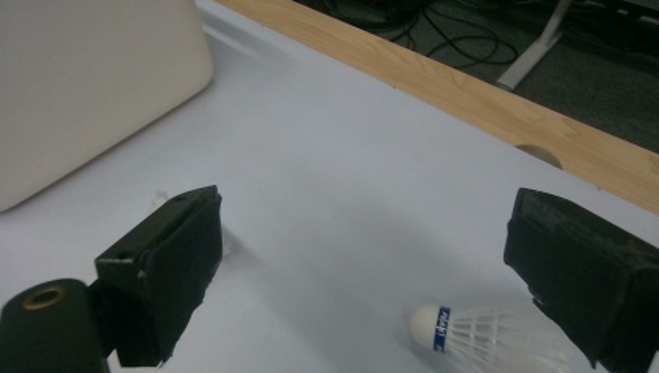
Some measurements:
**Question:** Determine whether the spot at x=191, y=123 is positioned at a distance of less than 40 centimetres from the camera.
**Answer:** yep

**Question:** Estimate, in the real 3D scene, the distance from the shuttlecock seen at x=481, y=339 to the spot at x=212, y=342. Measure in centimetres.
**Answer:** around 16.1 centimetres

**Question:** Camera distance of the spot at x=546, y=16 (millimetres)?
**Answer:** around 1605 millimetres

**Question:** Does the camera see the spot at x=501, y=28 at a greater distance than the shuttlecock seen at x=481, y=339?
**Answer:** yep

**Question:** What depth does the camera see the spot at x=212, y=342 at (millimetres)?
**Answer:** around 214 millimetres

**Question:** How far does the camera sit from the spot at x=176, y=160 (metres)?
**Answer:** around 0.300 metres

